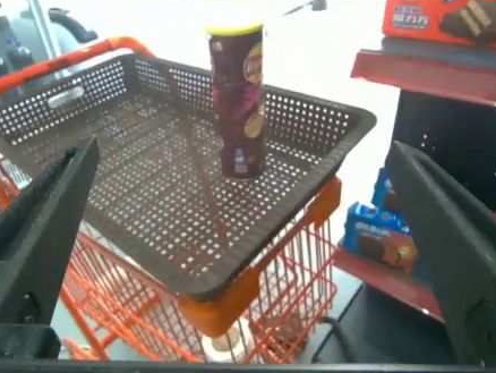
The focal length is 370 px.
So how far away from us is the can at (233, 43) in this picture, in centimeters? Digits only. 41.3
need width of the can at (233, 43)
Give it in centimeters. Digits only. 6.1
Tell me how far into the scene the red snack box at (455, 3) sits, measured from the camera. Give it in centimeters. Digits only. 49.9
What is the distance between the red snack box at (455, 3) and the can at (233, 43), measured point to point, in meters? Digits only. 0.328
